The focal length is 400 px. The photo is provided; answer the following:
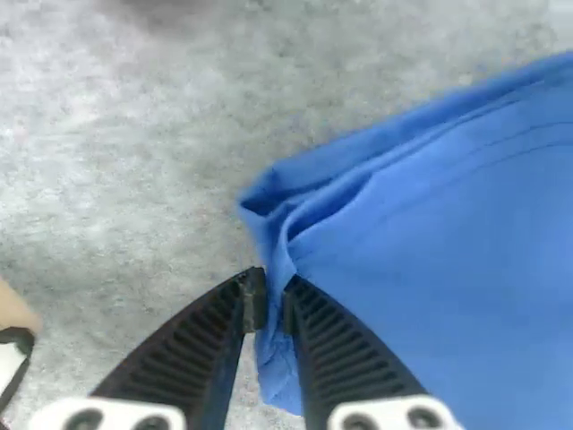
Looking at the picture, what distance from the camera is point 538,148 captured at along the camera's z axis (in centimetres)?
14.6

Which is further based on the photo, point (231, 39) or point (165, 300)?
point (165, 300)

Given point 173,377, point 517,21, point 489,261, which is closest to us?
point 173,377

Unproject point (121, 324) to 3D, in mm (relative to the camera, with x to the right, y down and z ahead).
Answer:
(-80, 50, 186)

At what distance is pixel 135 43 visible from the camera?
0.142 m

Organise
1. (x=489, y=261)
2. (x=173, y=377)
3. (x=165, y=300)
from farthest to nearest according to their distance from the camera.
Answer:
(x=165, y=300) > (x=489, y=261) > (x=173, y=377)

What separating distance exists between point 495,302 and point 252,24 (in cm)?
14.3

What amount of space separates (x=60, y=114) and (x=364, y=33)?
4.51 inches

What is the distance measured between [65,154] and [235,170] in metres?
0.065

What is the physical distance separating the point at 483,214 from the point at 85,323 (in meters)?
0.178

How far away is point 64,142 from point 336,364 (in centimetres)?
13.1

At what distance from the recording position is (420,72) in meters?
0.145

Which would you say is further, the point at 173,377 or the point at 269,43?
the point at 269,43

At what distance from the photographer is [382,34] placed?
5.55 inches

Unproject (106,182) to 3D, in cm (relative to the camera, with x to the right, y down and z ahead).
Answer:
(-7.5, -1.3, 16.0)

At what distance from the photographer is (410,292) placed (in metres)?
0.163

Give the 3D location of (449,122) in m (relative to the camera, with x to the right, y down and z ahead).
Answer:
(0.055, -0.033, 0.143)

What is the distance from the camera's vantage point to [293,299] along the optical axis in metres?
0.119

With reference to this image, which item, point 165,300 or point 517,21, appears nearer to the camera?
point 517,21

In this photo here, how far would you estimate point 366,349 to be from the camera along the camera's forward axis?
0.095 metres

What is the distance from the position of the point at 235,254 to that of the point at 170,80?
74 millimetres

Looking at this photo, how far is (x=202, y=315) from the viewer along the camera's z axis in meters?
0.106

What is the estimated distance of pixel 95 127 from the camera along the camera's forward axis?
152 mm
